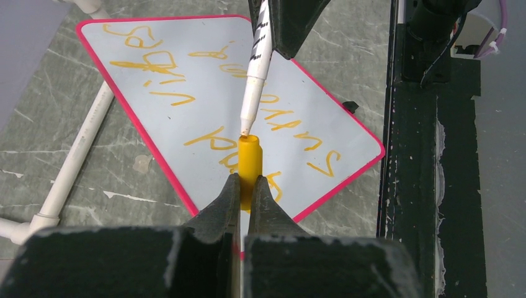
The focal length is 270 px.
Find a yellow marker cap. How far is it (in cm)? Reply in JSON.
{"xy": [250, 151], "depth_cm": 13.7}
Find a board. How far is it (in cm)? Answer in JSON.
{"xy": [170, 61], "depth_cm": 33.8}
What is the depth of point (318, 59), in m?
0.468
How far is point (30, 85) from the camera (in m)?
0.553
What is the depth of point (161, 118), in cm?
27.6
